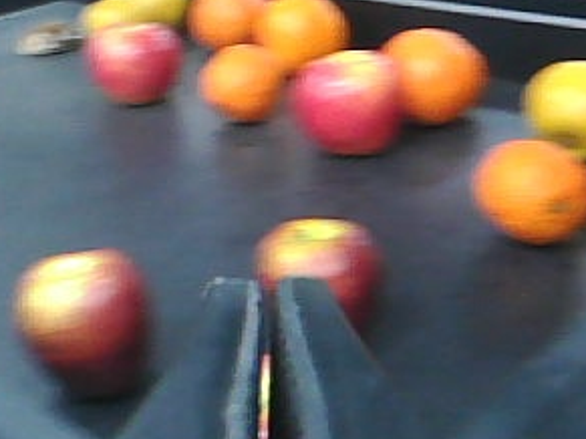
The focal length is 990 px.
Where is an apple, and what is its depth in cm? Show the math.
Position in the image: (77, 301)
Edge pixels: (77, 251), (85, 398)
Span in the image = √((85 - 77)² + (398 - 251)²) = 147 px
True span ≈ 8.1 cm
Distance = focal length · true span / span in the image = 990 · 8.1 / 147 = 54.6 cm
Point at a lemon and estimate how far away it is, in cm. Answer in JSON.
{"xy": [582, 105], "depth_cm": 79.8}
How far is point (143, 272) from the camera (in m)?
0.713
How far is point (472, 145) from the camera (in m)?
0.884
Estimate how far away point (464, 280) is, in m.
0.670
